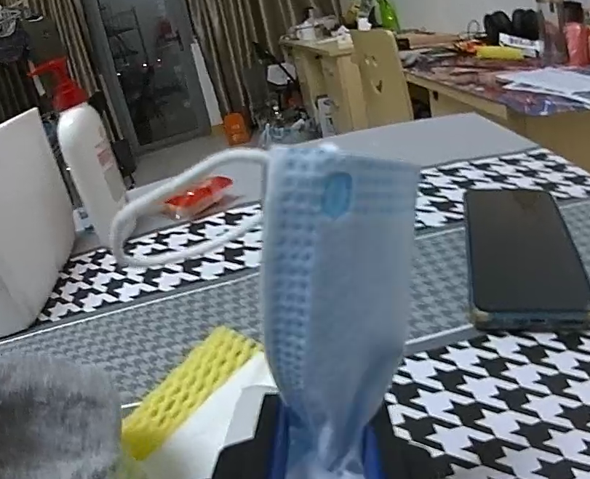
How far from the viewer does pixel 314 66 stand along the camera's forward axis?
2525 millimetres

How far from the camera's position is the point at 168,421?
0.20 meters

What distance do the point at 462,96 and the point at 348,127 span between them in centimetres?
119.0

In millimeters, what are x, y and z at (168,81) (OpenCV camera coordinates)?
(-1140, -1443, 3738)

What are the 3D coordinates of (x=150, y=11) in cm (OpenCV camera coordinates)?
(-127.6, -202.9, 342.9)

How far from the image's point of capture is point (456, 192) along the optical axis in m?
0.38

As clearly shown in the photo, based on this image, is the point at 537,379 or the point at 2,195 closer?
the point at 537,379

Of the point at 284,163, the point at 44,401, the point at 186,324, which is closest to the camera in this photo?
the point at 284,163

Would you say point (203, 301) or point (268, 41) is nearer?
point (203, 301)

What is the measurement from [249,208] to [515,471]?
1.102 feet

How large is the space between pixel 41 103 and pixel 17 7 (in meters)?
0.92

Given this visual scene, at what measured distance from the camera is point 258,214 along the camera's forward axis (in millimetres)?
412

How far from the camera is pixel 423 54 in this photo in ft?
3.71

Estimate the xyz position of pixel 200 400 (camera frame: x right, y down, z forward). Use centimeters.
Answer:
(-4.7, 7.8, 20.5)

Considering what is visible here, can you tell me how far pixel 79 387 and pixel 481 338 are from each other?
0.646 ft

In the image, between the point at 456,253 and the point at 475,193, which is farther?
the point at 475,193

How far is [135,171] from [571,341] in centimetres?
368.5

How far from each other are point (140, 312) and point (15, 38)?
10.119 feet

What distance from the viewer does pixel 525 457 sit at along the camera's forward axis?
0.15m

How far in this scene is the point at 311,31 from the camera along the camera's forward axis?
2.59m

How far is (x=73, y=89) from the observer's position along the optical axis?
377 mm

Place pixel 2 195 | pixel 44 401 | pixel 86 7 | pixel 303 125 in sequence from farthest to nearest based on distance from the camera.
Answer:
pixel 86 7
pixel 303 125
pixel 2 195
pixel 44 401

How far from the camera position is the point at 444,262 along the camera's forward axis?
290mm
